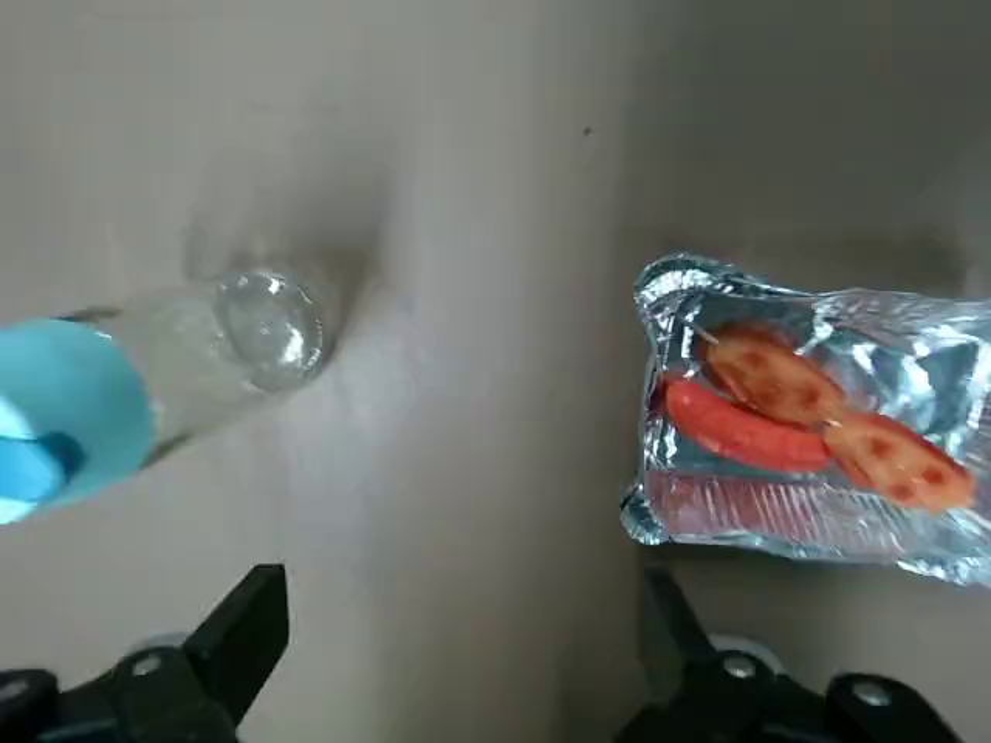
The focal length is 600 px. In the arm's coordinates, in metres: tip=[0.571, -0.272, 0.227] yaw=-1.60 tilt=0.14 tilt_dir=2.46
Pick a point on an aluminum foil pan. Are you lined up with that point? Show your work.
Aluminum foil pan: at (906, 355)
Going straight down, the gripper lands at: (522, 375)
Error right in the image ≈ 0.216 m
Error up in the image ≈ 0.018 m
Image right, in the arm's axes = (cos(yaw), sin(yaw)) = (cos(-1.60), sin(-1.60)) = (-0.029, -1.000)
Image up, in the arm's axes = (-sin(yaw), cos(yaw)) = (1.000, -0.029)
Move = error right * image right + error up * image up = 0.216 * (-0.029, -1.000) + 0.018 * (1.000, -0.029) = (0.012, -0.217) m
Goal = tip + move = (0.571, -0.272) + (0.012, -0.217) = (0.583, -0.489) m
Length of the move = sqrt(0.012^2 + (-0.217)^2) = 0.217 m
Lined up (within 0.02 m)? 0.217 >= 0.02, so no
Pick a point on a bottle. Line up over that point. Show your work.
Bottle: at (109, 387)
Going straight down, the gripper lands at: (522, 375)
Error right in the image ≈ -0.138 m
Error up in the image ≈ 0.033 m
Image right, in the arm's axes = (cos(yaw), sin(yaw)) = (cos(-1.60), sin(-1.60)) = (-0.029, -1.000)
Image up, in the arm's axes = (-sin(yaw), cos(yaw)) = (1.000, -0.029)
Move = error right * image right + error up * image up = -0.138 * (-0.029, -1.000) + 0.033 * (1.000, -0.029) = (0.037, 0.137) m
Goal = tip + move = (0.571, -0.272) + (0.037, 0.137) = (0.608, -0.135) m
Length of the move = sqrt(0.037^2 + 0.137^2) = 0.142 m
Lined up to begin with (within 0.02 m)? 0.142 >= 0.02, so no
